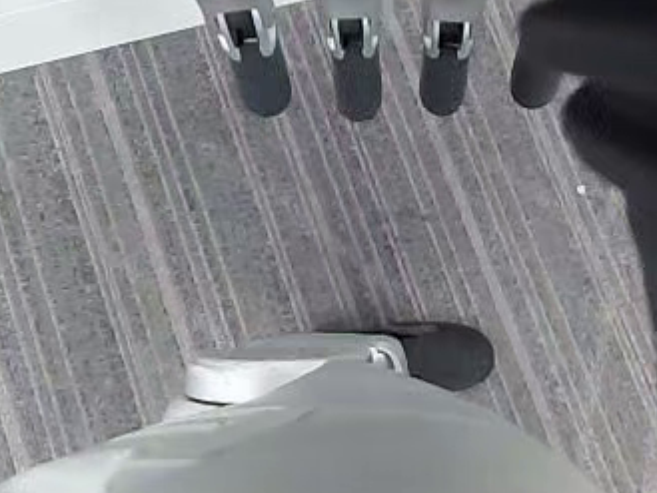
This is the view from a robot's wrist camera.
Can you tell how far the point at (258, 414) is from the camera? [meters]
0.113

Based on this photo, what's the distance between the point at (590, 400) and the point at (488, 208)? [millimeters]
226

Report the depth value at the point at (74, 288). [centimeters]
62.8

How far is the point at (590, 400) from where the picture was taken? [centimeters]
60.5

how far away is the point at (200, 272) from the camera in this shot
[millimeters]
631

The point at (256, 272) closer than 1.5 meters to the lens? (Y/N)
Y

